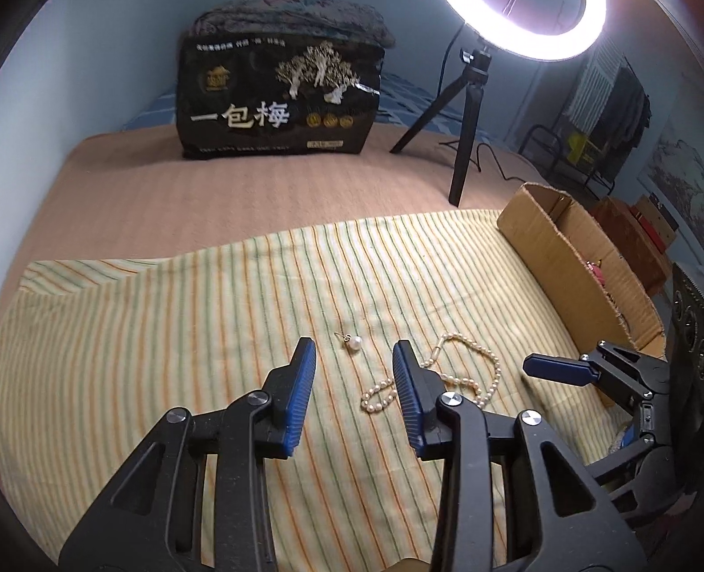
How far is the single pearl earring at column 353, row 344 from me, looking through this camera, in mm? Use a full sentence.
The camera is 166mm from the single pearl earring at column 353, row 344.
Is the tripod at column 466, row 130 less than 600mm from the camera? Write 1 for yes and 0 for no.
1
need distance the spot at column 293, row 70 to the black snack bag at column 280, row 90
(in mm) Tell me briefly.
About 26mm, straight-line.
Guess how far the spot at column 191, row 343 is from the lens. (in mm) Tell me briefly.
About 138mm.
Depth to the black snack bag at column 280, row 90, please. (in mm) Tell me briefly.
Approximately 237mm.
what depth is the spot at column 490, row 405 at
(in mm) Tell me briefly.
The camera is 155mm from the spot at column 490, row 405.
